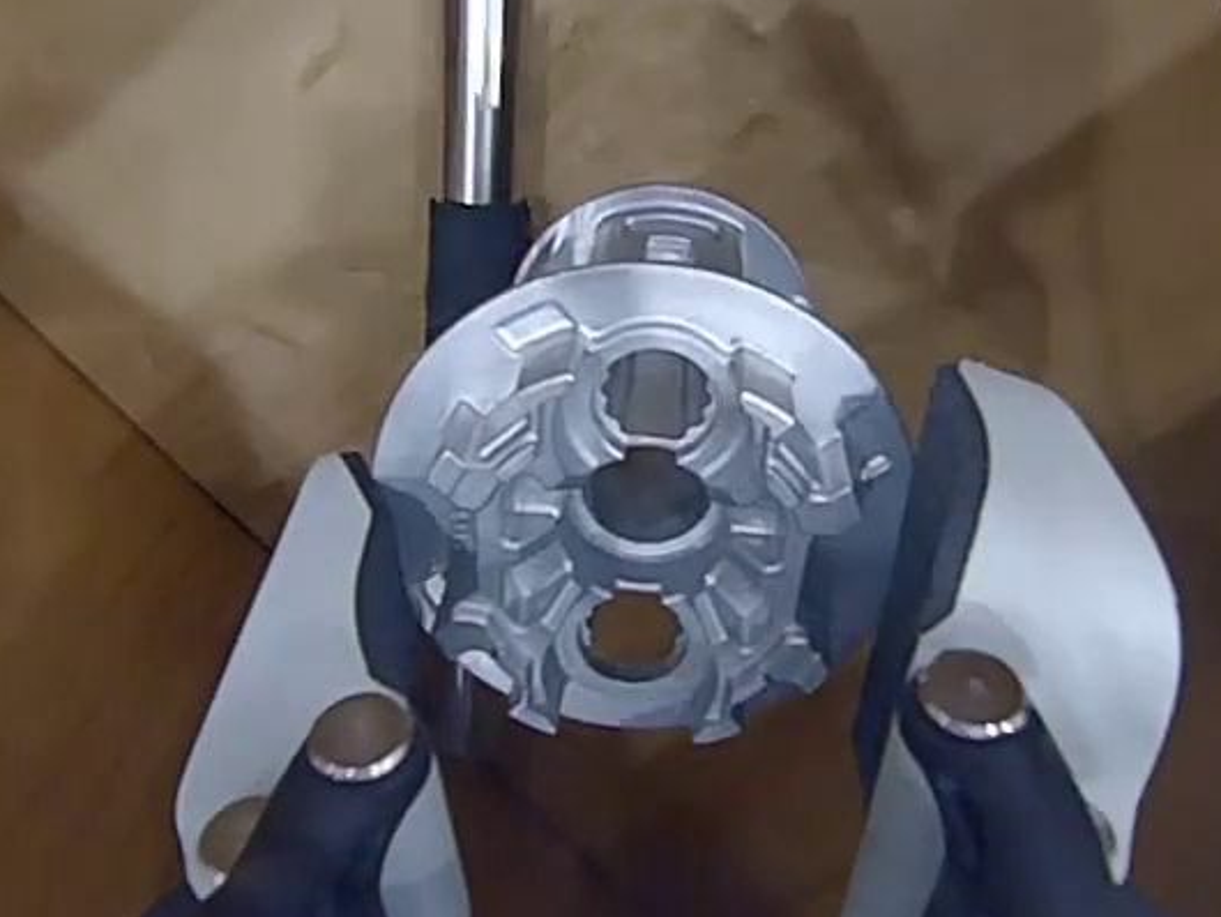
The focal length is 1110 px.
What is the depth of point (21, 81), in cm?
18.9
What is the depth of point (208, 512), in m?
0.219
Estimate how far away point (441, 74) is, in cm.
19.5
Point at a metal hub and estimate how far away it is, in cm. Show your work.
Location: (643, 478)
Edges: (509, 290), (779, 692)
Apparent size = √((779 - 509)² + (692 - 290)²) = 484 px
Actual size ≈ 5.2 cm
Distance from the camera = focal length · actual size / apparent size = 1110 · 5.2 / 484 = 11.9 cm
